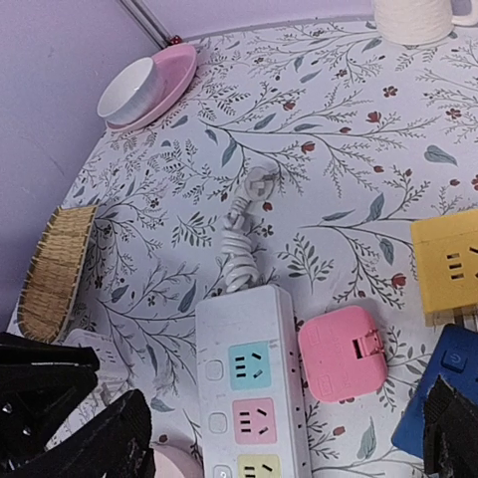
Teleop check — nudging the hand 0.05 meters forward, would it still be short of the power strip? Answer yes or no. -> Yes.
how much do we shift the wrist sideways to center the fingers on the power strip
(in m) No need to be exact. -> 0.03 meters left.
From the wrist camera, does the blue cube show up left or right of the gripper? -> Right.
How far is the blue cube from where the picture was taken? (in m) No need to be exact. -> ~0.14 meters.
